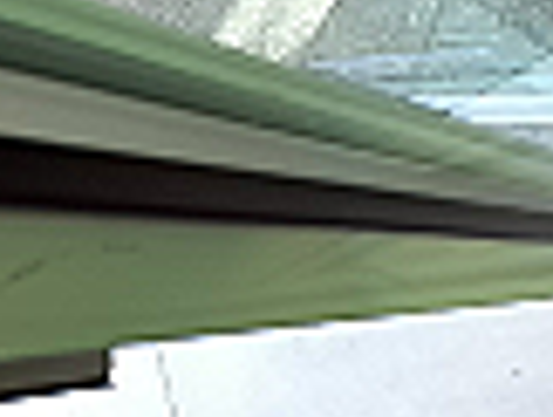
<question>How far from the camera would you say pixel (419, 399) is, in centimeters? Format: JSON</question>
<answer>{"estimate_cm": 118.0}</answer>
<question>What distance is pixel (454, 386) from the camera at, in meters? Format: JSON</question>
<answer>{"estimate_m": 1.147}</answer>
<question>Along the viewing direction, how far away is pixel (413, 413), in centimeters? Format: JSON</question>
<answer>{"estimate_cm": 118.4}</answer>
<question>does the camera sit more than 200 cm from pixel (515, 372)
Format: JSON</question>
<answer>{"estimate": false}</answer>
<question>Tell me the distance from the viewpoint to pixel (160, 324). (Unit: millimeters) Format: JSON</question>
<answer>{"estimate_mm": 155}</answer>
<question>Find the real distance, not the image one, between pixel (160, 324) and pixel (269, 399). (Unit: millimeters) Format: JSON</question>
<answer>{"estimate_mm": 1262}</answer>
